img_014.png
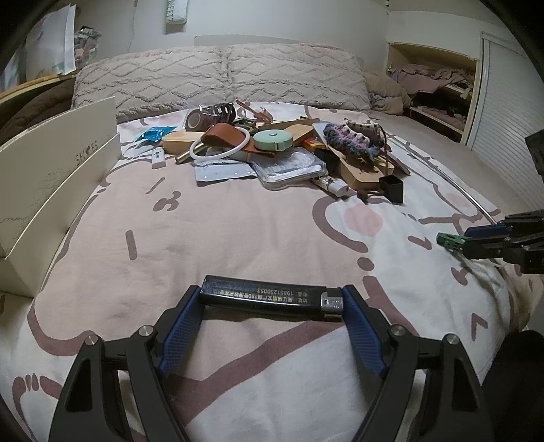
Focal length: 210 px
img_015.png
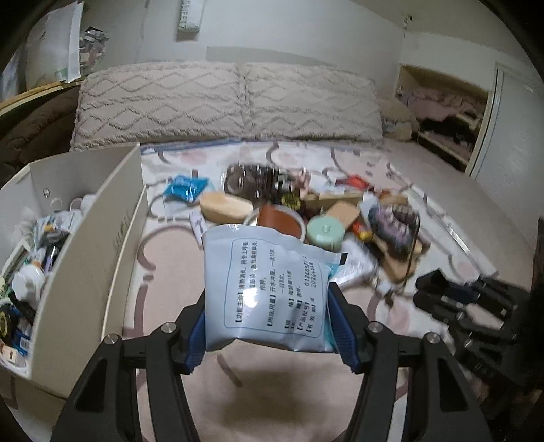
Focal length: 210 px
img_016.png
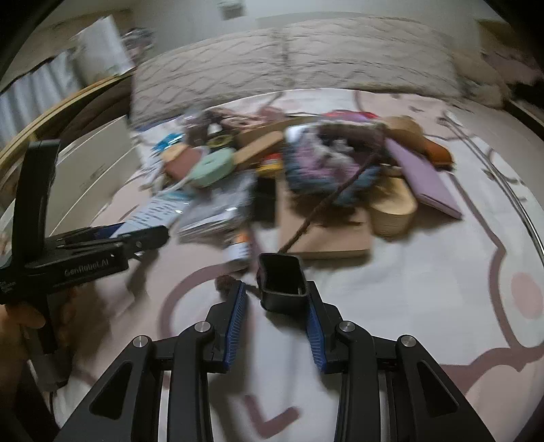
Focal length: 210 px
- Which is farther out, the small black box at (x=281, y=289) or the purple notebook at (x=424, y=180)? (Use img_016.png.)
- The purple notebook.
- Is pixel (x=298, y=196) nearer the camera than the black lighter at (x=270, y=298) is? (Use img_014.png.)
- No.
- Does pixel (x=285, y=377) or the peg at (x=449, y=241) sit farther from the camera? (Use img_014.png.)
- The peg at (x=449, y=241).
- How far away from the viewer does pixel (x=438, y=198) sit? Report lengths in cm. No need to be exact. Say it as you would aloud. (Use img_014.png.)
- Twenty-three centimetres.
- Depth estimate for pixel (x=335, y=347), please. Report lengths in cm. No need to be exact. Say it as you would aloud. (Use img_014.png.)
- Nine centimetres.
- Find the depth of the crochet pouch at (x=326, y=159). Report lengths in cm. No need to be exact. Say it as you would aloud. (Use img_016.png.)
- Thirteen centimetres.
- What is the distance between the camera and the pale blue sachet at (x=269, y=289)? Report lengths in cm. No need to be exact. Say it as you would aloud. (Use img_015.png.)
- Nine centimetres.
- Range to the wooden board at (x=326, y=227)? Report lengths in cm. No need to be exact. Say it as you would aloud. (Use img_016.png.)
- Thirteen centimetres.
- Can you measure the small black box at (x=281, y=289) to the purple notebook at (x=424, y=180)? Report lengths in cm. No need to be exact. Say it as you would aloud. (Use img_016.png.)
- Fourteen centimetres.
